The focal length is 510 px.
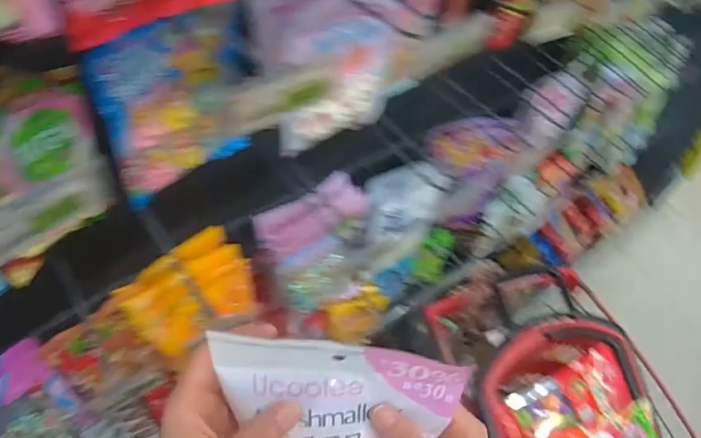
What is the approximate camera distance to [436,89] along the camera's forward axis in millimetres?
925

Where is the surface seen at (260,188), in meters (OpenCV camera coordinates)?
(-0.196, -0.068, 1.113)

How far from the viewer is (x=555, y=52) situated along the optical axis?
3.778 ft

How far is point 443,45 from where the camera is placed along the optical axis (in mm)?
463

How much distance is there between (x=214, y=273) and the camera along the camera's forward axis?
2.012 ft

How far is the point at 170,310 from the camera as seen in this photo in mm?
578

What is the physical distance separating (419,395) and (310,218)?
1.348 feet

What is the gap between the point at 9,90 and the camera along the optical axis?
1.201ft

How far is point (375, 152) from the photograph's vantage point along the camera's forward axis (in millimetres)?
1060

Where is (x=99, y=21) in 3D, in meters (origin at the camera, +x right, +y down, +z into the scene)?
(-0.180, -0.156, 0.329)

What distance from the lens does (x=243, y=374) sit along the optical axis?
0.968 ft

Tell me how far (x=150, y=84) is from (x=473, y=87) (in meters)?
0.642

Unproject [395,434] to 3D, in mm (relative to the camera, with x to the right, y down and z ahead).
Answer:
(30, 134, 302)

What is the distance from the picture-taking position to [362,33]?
54.7 cm
